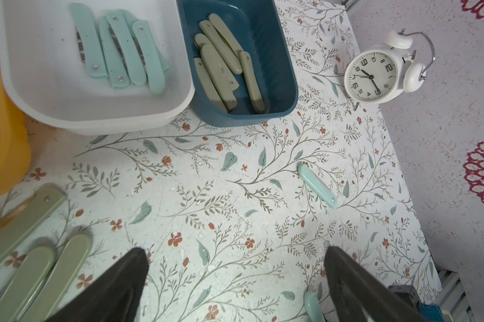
Prompt: Which half of the photo would a careless crop have to discard to lose the part of the yellow bin at (13, 153), right or left?
Response: left

Prompt: If I poke the yellow bin at (13, 153) on its right side, will it slide toward the centre of the photo?
Response: no

